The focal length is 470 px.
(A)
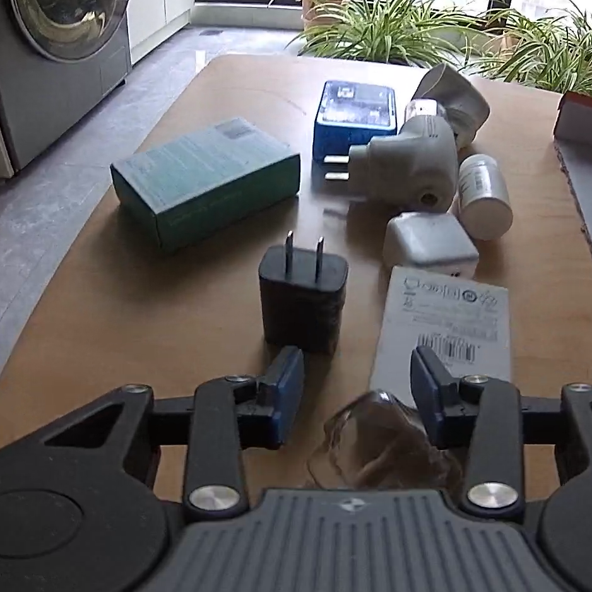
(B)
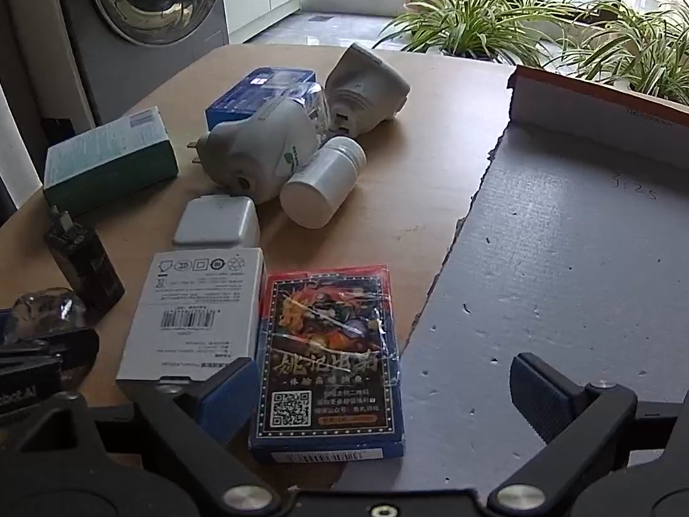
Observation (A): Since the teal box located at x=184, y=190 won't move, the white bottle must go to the left in the image to meet it.
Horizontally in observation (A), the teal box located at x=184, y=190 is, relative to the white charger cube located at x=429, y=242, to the left.
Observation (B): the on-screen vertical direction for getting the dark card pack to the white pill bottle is up
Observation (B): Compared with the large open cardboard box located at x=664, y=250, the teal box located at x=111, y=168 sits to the left in the photo.
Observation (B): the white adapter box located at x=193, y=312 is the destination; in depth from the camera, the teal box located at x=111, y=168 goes closer
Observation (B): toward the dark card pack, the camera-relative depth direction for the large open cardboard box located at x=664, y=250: closer
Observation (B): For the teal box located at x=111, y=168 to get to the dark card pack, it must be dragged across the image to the right.
